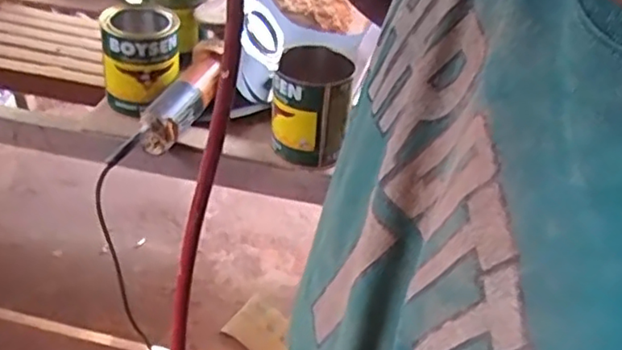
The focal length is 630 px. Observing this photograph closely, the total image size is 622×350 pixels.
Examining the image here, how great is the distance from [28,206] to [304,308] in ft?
5.62

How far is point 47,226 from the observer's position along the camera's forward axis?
179.6 cm

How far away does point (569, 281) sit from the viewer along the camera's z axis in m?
0.18

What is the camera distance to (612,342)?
0.545 feet

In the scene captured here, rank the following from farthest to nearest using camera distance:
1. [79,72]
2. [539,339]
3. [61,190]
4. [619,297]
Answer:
[61,190], [79,72], [539,339], [619,297]

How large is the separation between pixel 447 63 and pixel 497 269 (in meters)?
0.10

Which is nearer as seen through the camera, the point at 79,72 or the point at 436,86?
the point at 436,86

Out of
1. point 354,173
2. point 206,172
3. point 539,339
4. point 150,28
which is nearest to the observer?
point 539,339

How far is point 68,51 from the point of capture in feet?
5.77

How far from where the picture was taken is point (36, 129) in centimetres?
91.2

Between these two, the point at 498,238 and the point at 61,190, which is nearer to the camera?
the point at 498,238

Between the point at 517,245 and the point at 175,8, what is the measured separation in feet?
2.79

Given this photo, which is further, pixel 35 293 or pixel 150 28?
pixel 35 293

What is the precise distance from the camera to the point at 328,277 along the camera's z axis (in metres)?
0.35

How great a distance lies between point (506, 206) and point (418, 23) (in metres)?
0.12

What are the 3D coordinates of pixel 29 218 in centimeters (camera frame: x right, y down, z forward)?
(-82.0, 12.6, 182.4)

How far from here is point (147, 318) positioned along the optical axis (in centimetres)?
156.8

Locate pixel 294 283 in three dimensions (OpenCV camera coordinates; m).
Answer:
(-0.047, 0.307, 1.774)

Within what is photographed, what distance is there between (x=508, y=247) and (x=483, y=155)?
3.3 centimetres

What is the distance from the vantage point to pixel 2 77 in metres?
1.65

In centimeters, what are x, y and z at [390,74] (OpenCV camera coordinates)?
(3.9, -4.9, 30.8)

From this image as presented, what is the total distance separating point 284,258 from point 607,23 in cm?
165.4

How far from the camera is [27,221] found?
5.948 ft
